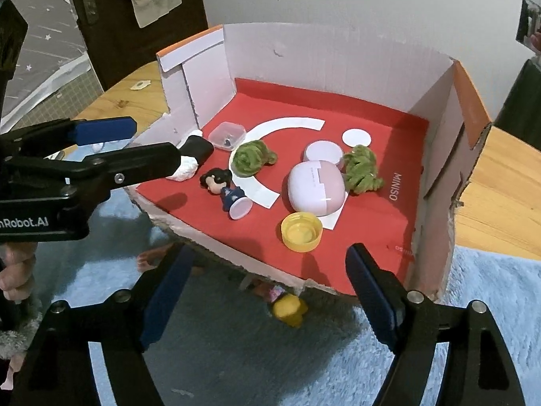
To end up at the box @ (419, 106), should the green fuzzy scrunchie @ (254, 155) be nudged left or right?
right

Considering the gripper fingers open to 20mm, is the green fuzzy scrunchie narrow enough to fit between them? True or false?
false

